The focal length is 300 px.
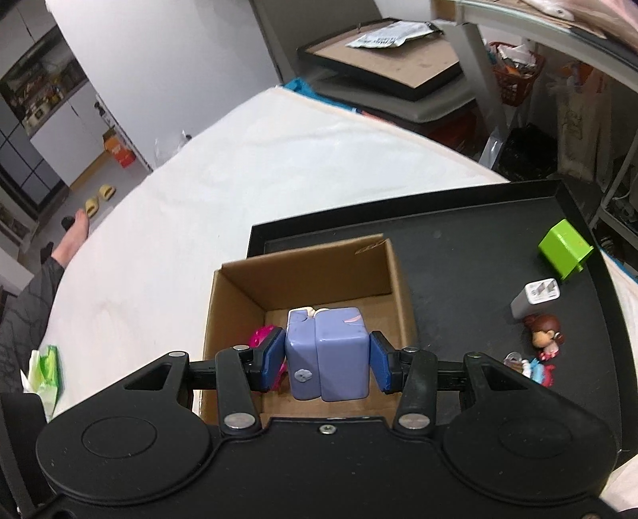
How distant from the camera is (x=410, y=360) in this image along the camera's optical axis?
0.093 m

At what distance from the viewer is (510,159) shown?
60.3 centimetres

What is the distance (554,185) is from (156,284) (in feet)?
1.905

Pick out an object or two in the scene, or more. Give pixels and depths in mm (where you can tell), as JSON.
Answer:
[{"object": "open cardboard box", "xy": [399, 281]}, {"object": "small doll", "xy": [544, 333], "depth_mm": 217}, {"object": "white charger", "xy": [536, 298], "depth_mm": 221}, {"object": "lilac block toy", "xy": [325, 353], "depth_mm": 117}, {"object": "black tray", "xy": [478, 223], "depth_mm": 319}, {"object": "green block", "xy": [564, 250], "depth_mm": 233}]

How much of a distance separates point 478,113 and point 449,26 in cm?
46.6

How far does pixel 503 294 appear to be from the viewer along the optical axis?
0.273 m

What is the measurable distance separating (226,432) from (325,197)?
373 millimetres

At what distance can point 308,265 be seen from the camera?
0.815 ft

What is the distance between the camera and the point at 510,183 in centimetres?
29.7

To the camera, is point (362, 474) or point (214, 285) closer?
point (362, 474)

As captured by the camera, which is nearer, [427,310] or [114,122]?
[427,310]

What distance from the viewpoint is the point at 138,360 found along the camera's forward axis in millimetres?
335

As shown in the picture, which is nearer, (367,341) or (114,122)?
(367,341)

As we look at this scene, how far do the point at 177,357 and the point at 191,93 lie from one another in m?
1.616

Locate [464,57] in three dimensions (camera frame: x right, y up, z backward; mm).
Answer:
(207, 312, -338)

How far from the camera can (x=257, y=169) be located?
479 millimetres

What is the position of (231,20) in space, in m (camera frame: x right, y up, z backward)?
(-0.500, 1.259, -1.101)

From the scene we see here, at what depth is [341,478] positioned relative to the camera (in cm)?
4.2
